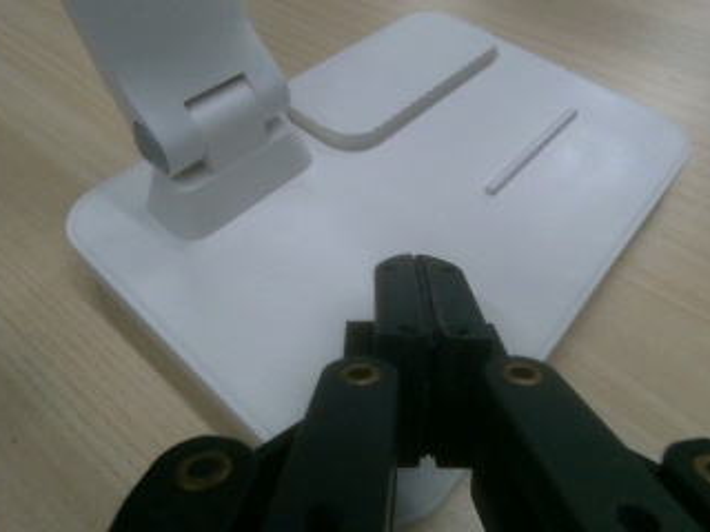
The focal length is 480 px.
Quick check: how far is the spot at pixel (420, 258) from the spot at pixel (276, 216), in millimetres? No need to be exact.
51 mm.
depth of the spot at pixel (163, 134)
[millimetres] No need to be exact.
110 mm.
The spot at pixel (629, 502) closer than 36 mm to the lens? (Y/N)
N.
